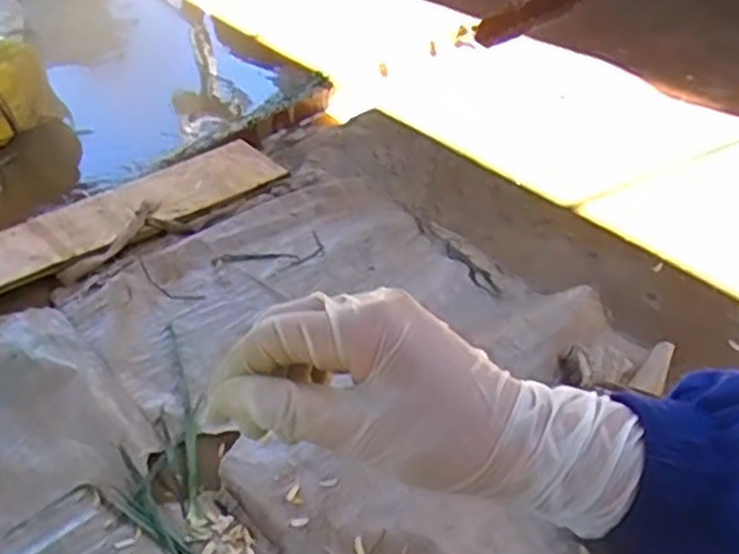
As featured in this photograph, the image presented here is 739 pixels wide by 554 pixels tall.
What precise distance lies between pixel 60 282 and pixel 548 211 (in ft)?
2.530

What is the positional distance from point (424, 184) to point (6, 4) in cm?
147.7

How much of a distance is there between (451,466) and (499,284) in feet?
2.935

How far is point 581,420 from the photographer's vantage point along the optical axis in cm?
29.3

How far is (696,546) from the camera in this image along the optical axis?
27.5cm

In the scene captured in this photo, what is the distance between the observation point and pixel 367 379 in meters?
0.280

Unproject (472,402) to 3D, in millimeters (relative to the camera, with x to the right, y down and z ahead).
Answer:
(36, 44, 279)

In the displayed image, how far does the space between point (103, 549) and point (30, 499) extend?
0.123 metres

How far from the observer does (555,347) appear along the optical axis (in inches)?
38.88

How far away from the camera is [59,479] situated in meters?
0.906

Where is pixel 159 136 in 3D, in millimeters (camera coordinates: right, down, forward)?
(-435, -290, 1613)

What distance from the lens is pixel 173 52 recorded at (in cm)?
174.1

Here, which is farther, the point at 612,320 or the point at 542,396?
the point at 612,320

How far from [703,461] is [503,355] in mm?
703

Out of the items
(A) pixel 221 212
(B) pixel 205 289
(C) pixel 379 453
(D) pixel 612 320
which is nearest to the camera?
(C) pixel 379 453

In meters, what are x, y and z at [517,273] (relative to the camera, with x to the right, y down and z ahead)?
(0.216, -0.005, 1.168)

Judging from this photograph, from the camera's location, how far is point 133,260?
1218mm

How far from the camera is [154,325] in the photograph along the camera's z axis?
1118 millimetres

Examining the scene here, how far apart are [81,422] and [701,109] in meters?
1.252

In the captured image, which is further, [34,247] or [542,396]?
[34,247]

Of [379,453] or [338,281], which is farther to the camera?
[338,281]

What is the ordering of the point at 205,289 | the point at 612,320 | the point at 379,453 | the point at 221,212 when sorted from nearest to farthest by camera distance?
1. the point at 379,453
2. the point at 612,320
3. the point at 205,289
4. the point at 221,212

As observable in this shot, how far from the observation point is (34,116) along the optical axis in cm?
153.9
